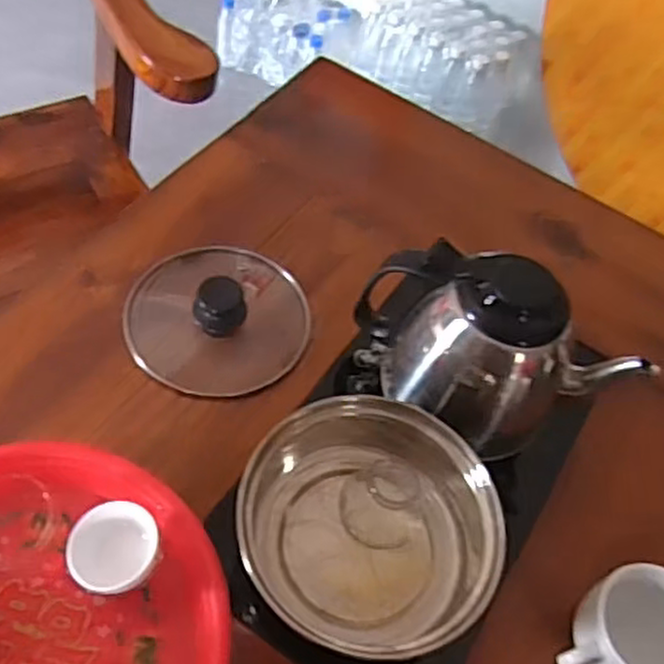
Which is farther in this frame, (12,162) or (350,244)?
(12,162)

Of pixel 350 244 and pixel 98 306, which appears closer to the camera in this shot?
pixel 98 306

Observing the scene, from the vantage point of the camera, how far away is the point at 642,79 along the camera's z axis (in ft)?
4.858

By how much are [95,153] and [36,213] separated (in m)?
0.165

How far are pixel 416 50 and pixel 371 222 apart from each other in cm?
99.1

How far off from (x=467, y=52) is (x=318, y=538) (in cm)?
130.8

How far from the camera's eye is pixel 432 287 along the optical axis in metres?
0.526

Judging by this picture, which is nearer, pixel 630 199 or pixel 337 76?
pixel 337 76

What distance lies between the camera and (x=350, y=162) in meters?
0.755

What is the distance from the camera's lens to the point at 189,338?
24.04 inches

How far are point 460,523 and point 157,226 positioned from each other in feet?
1.261

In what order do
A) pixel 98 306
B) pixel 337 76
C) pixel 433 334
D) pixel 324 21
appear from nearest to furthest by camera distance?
pixel 433 334 < pixel 98 306 < pixel 337 76 < pixel 324 21

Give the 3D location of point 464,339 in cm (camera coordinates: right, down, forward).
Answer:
(9.2, 0.5, 50.7)

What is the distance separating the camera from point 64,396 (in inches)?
21.95

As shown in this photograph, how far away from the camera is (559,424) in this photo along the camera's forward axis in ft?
2.115

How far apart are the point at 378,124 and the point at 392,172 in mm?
72

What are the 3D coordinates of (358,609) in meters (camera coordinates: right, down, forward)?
(0.017, 0.178, 0.465)

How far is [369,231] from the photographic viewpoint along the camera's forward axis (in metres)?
0.697

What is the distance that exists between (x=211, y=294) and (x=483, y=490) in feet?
0.879

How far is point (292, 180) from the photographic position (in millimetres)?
733

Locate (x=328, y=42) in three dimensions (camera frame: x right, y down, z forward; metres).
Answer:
(-0.008, -0.719, 1.796)

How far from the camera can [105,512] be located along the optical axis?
1.493 ft

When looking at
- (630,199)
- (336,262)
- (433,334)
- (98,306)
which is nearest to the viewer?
(433,334)
